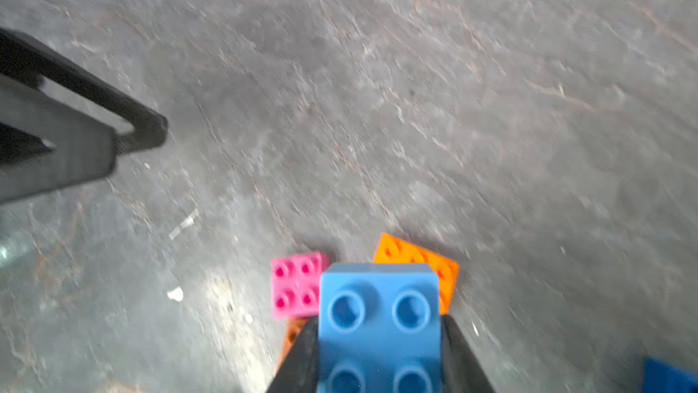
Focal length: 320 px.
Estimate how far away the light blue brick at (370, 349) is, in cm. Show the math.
True size ≈ 3.1 cm
Edges: (319, 349), (440, 349)
Size in pixels = 440 - 319 = 121 px
Depth = focal length · true size / size in pixels = 320 · 3.1 / 121 = 8.2 cm
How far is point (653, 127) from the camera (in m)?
0.216
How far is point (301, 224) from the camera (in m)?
0.222
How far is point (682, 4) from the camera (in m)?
0.242
